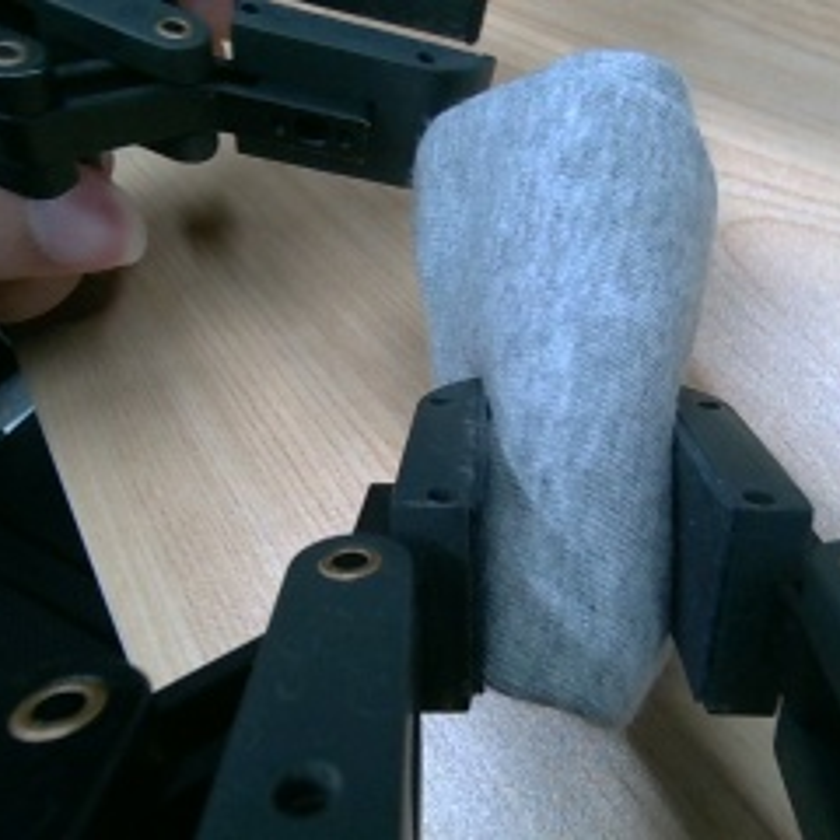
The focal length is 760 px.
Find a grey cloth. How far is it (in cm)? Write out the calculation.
Pixel: (561, 166)
Edge pixels: (567, 61), (567, 705)
Span in the image = 705 − 61 = 644 px
Real span ≈ 6.9 cm
Distance from the camera = focal length × real span / span in the image = 760 × 6.9 / 644 = 8.1 cm
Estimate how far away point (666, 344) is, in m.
0.08
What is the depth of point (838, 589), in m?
0.06
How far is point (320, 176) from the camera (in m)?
0.20
